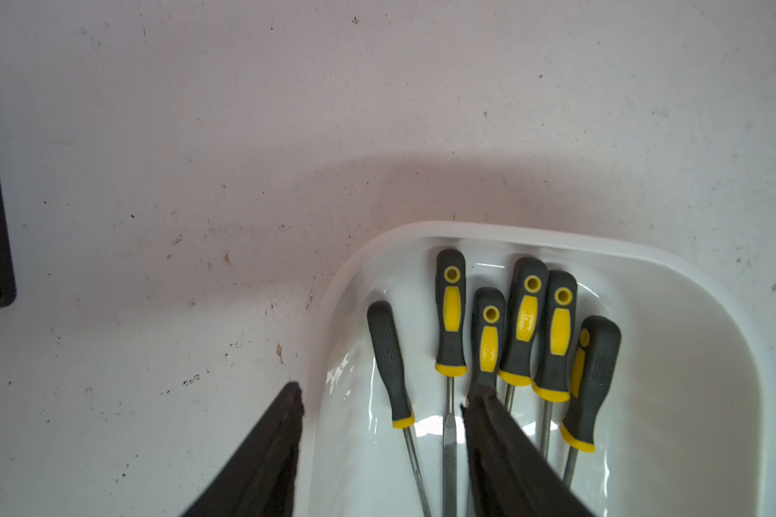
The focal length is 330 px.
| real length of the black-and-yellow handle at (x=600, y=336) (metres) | 0.06 |
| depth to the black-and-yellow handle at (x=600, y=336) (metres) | 0.16 |
